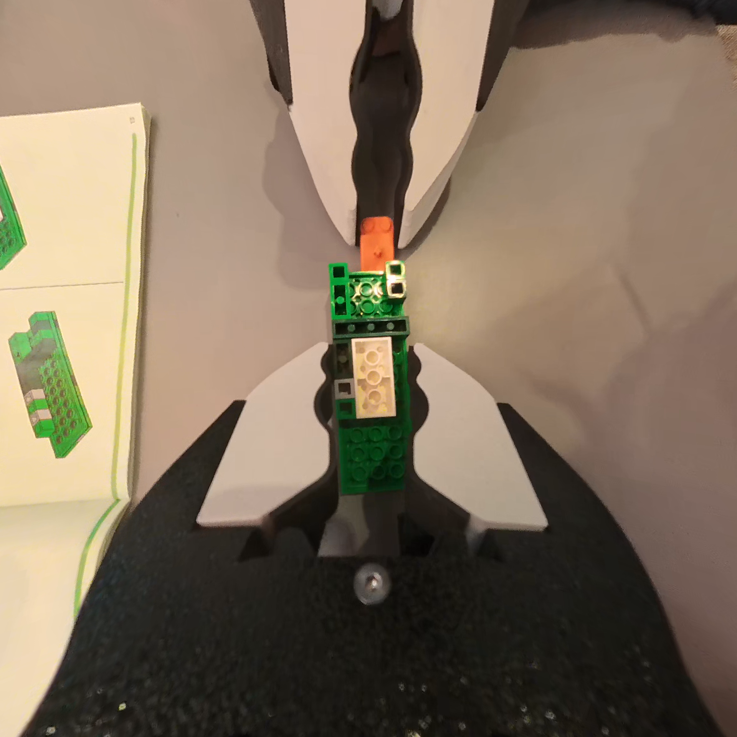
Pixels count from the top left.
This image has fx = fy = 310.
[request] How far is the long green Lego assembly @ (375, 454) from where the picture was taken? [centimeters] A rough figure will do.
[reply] 13 centimeters
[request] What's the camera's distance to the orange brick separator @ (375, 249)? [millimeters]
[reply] 143 millimeters
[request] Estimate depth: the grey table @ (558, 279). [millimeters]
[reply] 154 millimeters
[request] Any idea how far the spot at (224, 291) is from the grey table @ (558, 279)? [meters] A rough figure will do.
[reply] 0.17 meters
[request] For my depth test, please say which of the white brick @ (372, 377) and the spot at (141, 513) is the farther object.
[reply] The white brick @ (372, 377)
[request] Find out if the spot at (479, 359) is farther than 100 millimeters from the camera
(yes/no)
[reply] Yes
